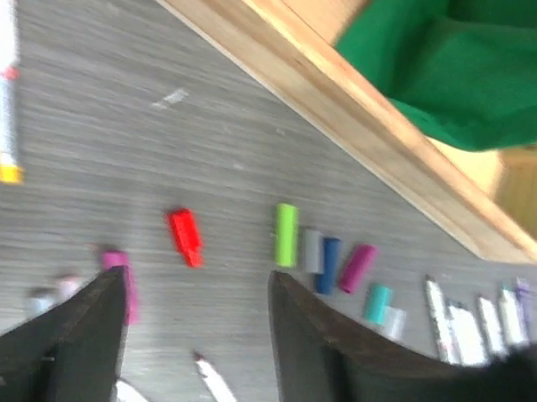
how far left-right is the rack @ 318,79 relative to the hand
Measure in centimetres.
6.8 right
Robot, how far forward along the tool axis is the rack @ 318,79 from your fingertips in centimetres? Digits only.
15.1
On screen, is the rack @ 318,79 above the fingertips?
yes
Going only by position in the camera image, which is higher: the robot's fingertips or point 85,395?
the robot's fingertips
